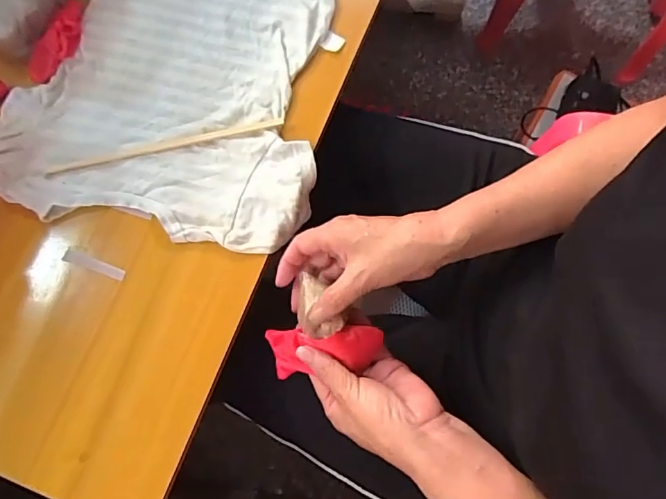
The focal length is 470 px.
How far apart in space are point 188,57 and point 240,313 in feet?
0.867

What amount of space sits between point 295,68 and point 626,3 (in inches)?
39.15

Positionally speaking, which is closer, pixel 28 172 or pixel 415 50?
pixel 28 172

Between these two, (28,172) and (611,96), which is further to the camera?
(611,96)

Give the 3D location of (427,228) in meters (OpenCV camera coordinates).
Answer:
(0.070, -0.016, 0.351)

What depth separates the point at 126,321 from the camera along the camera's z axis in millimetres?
417

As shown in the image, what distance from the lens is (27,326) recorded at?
42.5 cm

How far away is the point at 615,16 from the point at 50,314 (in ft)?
4.086

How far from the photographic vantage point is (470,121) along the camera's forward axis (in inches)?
39.41

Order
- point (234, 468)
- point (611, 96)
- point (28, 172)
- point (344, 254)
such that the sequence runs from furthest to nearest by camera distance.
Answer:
point (234, 468) → point (611, 96) → point (28, 172) → point (344, 254)

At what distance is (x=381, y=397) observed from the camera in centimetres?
36.1

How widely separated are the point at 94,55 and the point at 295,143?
23.1 centimetres

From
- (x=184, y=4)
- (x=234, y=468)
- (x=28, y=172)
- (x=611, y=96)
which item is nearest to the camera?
(x=28, y=172)

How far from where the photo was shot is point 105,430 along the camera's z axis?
396 mm

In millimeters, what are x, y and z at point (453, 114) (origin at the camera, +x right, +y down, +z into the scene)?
(258, -290, 1010)

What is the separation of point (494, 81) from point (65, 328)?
957 mm

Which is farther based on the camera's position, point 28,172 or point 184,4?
point 184,4

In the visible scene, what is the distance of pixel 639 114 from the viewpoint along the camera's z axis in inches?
14.24

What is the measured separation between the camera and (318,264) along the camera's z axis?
0.409 metres

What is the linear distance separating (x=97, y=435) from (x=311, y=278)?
0.731ft

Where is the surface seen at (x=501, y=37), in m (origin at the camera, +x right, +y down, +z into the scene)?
(0.376, -0.472, 1.048)

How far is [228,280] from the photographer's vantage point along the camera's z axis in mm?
422

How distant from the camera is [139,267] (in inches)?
16.63
